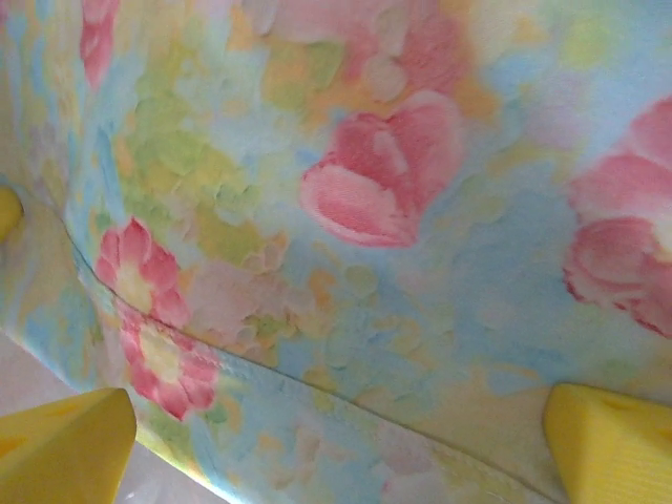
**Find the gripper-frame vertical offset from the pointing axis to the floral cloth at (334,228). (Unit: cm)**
3.4 centimeters up

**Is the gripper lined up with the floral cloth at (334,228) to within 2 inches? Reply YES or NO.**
YES

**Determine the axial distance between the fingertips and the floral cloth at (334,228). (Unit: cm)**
2.5 centimeters

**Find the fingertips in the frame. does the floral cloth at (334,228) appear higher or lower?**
higher

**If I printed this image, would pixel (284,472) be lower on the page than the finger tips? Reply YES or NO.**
YES

